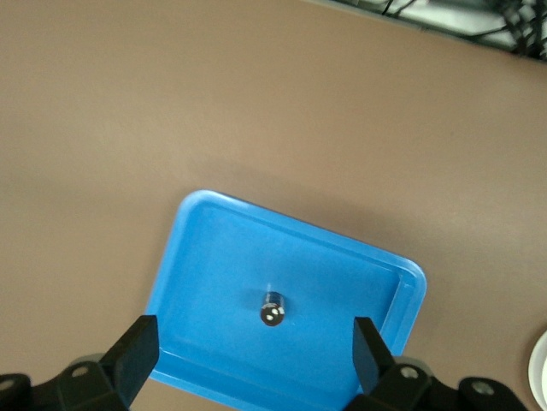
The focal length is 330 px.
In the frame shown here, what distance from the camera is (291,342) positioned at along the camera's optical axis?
46.3 centimetres

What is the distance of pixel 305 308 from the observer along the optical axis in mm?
459

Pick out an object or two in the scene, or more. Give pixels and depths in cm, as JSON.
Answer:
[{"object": "capacitor", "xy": [272, 309], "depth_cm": 41.1}]

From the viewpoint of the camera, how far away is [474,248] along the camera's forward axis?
0.452m

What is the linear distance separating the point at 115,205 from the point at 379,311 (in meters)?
0.393

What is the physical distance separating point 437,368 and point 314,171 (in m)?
0.327

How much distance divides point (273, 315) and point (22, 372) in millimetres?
380

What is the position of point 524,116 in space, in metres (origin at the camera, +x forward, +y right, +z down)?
(0.439, 0.332, -0.125)

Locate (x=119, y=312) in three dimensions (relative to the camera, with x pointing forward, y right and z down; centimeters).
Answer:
(46.5, -22.2, 14.6)

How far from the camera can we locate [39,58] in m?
0.442

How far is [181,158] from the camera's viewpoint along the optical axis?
44.9cm

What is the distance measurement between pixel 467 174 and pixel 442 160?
0.128ft

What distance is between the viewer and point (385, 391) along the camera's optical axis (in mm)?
94

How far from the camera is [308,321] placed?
461 millimetres

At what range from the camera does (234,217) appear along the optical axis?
17.79 inches
